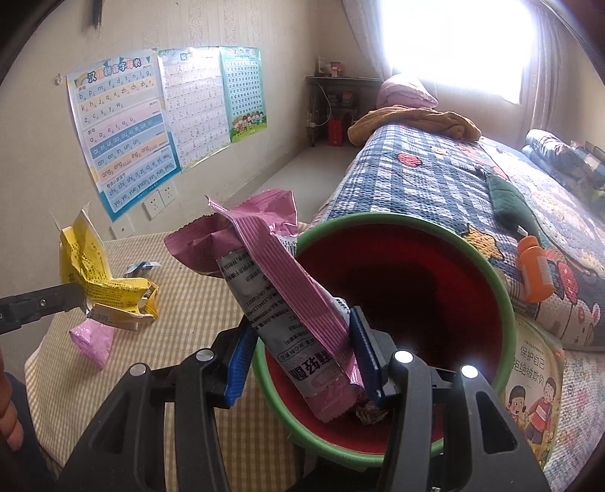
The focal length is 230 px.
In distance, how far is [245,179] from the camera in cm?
138.1

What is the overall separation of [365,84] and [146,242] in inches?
93.39

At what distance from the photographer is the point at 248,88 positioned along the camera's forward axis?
1.105 metres

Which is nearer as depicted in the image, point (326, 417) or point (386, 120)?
point (326, 417)

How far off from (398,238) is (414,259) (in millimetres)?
42

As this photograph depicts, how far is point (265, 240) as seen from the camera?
0.094 meters

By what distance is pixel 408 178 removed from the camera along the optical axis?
0.492 metres

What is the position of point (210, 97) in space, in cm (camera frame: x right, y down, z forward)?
(-45.3, -77.5, 88.2)

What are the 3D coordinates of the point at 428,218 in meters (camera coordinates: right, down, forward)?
(0.216, -0.064, 0.354)

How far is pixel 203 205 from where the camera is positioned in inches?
43.16

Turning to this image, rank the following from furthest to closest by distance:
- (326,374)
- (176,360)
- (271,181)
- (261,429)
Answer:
(271,181)
(176,360)
(261,429)
(326,374)

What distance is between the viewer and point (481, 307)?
0.612 feet

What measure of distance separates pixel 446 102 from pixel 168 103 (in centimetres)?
241.3

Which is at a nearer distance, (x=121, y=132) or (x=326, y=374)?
(x=326, y=374)

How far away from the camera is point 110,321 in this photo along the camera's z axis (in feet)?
0.444

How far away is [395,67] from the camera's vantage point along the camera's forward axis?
5.219 ft

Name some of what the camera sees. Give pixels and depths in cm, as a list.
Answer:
- bed quilt (427,178): 50.0 cm
- green-rimmed red bin (487,265): 17.7 cm
- pink wrapper (272,273): 9.3 cm

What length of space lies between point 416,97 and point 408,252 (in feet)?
5.981
